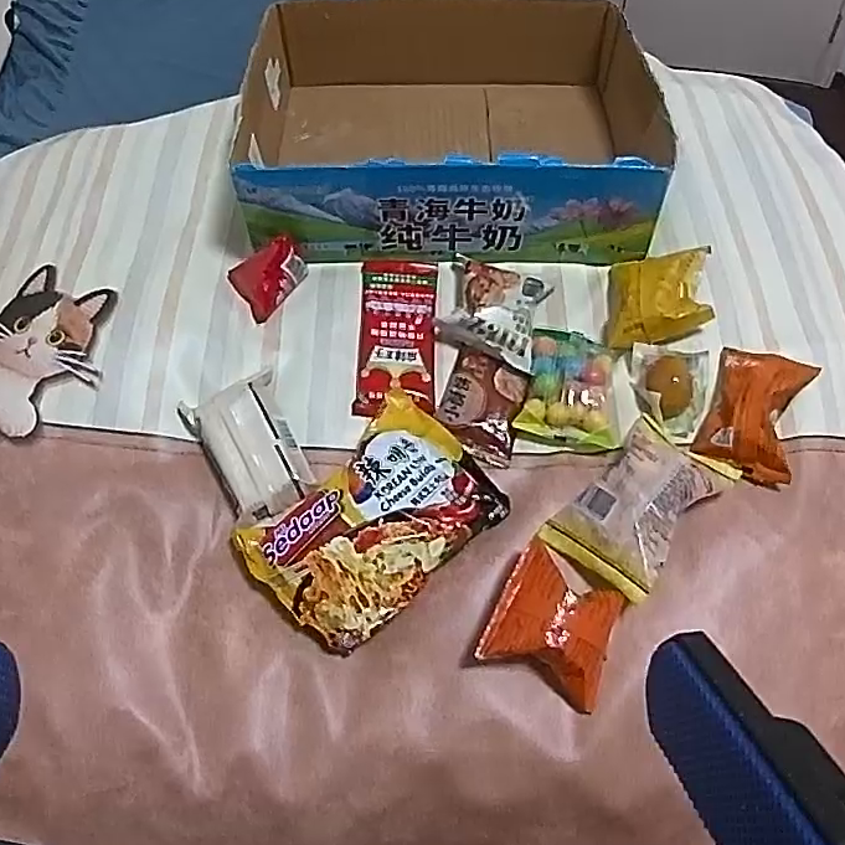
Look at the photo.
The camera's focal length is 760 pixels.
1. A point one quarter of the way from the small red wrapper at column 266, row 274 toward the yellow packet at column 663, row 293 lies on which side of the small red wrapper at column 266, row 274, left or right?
right
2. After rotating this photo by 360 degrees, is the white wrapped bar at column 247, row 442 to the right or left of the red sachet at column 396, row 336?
left
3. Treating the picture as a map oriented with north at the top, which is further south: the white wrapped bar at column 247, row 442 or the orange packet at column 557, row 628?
the orange packet
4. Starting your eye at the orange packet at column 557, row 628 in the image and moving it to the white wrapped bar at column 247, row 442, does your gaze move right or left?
left
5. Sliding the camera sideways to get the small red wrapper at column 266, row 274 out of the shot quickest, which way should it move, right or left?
right
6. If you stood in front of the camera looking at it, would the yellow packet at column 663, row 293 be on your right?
no
